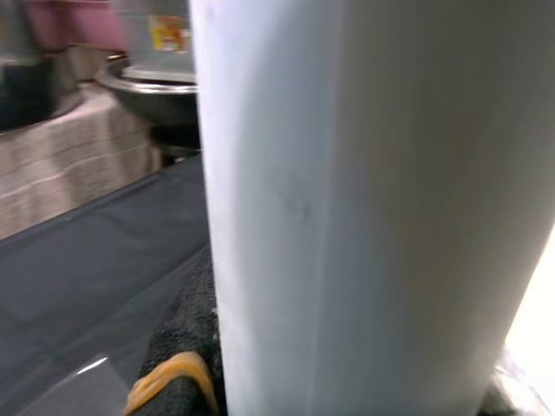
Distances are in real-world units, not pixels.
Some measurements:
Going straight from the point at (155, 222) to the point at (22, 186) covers 46.4 centimeters.
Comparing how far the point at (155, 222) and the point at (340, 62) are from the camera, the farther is the point at (155, 222).
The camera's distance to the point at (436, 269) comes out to 5.2 centimeters.
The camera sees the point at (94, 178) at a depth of 80.3 centimeters.
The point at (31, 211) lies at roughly 71.5 centimeters from the camera.
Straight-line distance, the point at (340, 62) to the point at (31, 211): 84.4 centimeters.
